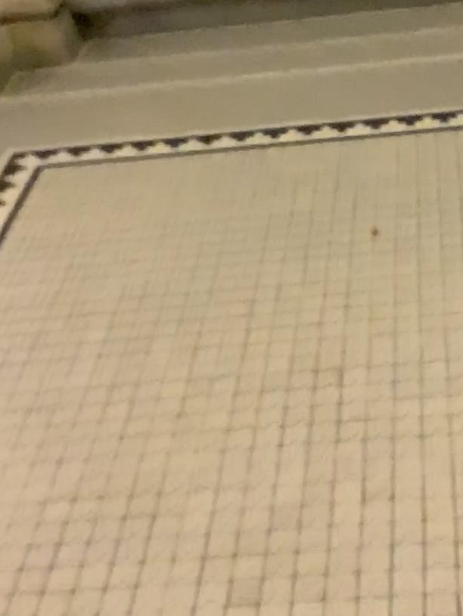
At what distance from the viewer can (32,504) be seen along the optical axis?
6.38ft

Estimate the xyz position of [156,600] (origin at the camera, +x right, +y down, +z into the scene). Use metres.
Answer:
(-0.10, 0.39, 1.74)

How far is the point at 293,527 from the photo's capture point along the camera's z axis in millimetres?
1803

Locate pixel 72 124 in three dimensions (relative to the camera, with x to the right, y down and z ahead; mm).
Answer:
(-404, -464, 3098)

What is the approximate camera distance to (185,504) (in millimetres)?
1882

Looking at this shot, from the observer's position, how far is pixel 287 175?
2.65 metres

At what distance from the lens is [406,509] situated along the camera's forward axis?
1.79 m

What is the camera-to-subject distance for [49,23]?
3.44 meters

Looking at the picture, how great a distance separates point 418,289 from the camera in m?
2.23

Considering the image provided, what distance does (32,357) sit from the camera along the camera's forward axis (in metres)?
2.26

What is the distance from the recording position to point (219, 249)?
97.0 inches
